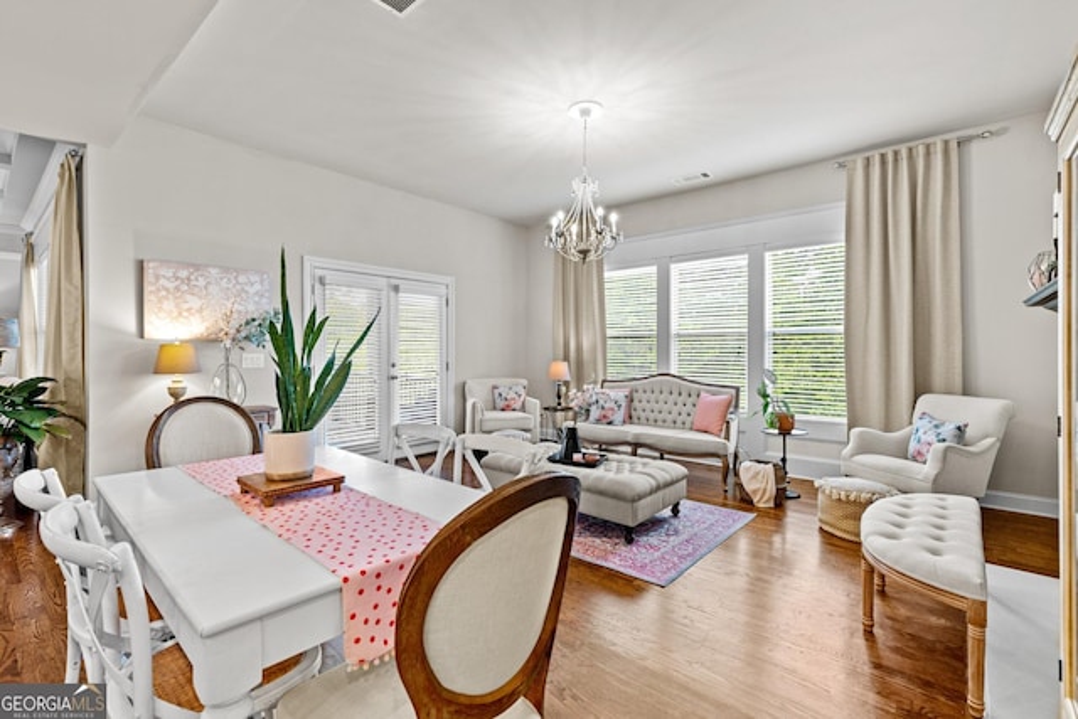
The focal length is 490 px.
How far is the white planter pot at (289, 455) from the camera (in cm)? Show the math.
Edges: (263, 454), (315, 454)
Physical size ≈ 16.7 cm
Size in the image = 315 - 263 = 52 px
Depth = focal length · physical size / size in the image = 490 · 16.7 / 52 = 157.4 cm
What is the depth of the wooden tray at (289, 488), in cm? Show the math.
Edges: (240, 491), (344, 482)
Physical size ≈ 33.4 cm
Size in the image = √((344 - 240)² + (491 - 482)²) = 104 px
Depth = focal length · physical size / size in the image = 490 · 33.4 / 104 = 157.4 cm
